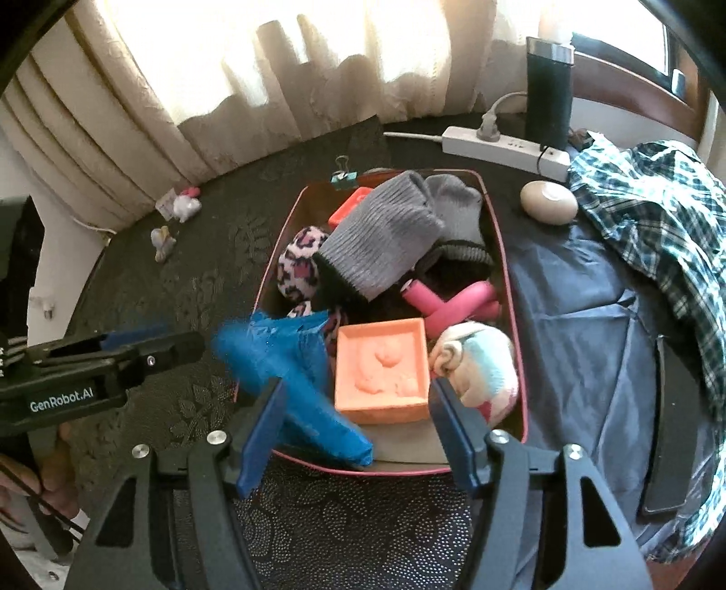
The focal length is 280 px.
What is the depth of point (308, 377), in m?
0.161
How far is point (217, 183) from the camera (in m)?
0.476
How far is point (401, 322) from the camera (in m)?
0.164
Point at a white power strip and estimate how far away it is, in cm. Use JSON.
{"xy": [515, 152], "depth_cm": 27.9}
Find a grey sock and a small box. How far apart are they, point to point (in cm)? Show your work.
Grey sock: pixel (384, 236), depth ~ 16.1 cm
Small box: pixel (381, 373), depth ~ 15.4 cm
Difference in the image plane ~ 8.0 cm
Depth difference = 16.1 - 15.4 = 0.7 cm
Total distance = sqrt(difference in the image plane**2 + depth difference**2) = sqrt(8.0**2 + 0.7**2) = 8.0 cm
